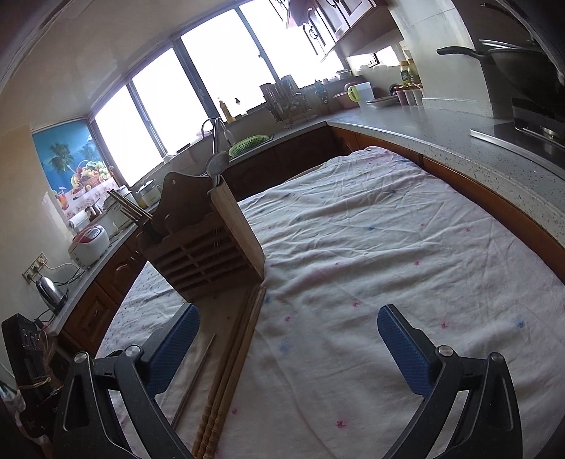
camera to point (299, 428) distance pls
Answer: It's about 12.2 cm away.
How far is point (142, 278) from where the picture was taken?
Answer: It's roughly 50.8 cm from the lens.
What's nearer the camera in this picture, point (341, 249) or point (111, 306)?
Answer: Point (341, 249) sits closer.
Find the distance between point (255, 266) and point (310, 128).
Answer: Around 111.8 cm.
